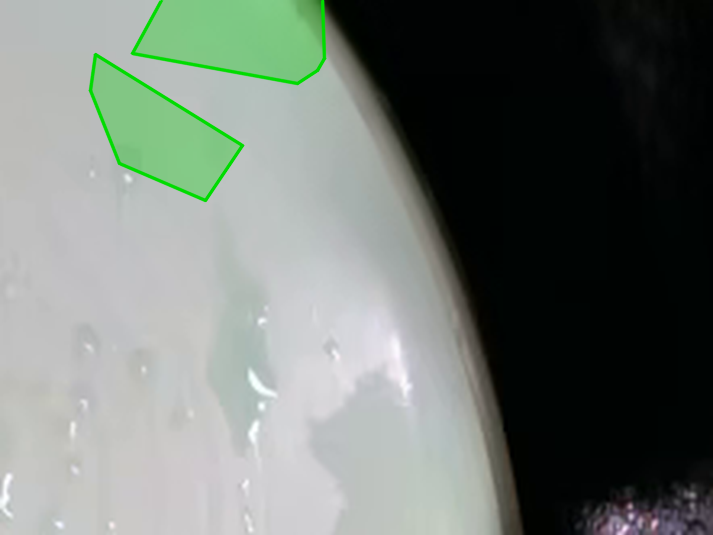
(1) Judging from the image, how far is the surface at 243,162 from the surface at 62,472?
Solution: 1.8 in
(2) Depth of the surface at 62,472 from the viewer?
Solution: 4.9 in
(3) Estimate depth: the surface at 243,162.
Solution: 4.2 in
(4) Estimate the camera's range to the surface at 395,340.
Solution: 4.1 in
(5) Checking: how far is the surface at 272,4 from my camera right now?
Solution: 3.9 in
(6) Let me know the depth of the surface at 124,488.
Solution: 4.8 in
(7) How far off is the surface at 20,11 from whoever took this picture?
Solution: 4.4 in
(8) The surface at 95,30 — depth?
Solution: 4.3 in
